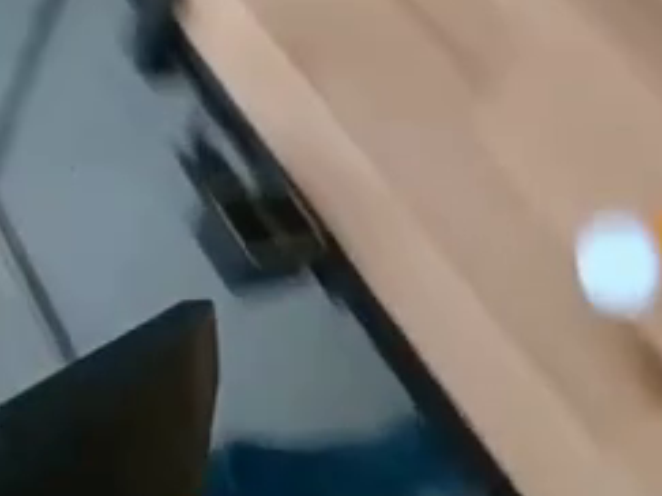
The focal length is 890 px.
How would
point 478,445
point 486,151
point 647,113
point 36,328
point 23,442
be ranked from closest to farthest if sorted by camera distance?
point 23,442, point 647,113, point 486,151, point 478,445, point 36,328

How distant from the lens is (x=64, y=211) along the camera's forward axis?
7.273 feet

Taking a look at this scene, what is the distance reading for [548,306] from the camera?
0.343 meters

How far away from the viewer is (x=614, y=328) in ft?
1.064

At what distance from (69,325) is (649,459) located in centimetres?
208.6

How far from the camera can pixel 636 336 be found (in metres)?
0.318

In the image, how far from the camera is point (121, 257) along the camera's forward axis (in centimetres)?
204.4

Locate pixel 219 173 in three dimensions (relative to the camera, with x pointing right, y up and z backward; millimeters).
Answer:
(-53, 37, -430)

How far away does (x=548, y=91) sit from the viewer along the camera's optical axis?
0.328 m

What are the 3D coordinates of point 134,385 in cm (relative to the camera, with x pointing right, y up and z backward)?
(-1.8, -1.2, -8.3)

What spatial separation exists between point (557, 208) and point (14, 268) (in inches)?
90.50

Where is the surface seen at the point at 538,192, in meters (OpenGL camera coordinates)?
(0.081, 0.022, -0.339)

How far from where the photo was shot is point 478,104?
13.88 inches

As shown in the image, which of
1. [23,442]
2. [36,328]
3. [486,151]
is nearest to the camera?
[23,442]

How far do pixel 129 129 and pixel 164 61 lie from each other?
4.865ft

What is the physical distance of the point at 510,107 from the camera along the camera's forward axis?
0.342m

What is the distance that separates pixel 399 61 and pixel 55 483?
1.082 feet

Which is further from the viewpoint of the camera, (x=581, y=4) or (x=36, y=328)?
(x=36, y=328)

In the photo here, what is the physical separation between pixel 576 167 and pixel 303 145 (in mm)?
150

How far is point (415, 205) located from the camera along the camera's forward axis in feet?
1.262

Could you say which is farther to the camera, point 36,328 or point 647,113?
point 36,328

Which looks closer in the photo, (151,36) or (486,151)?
(486,151)

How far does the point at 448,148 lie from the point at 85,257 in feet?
6.267
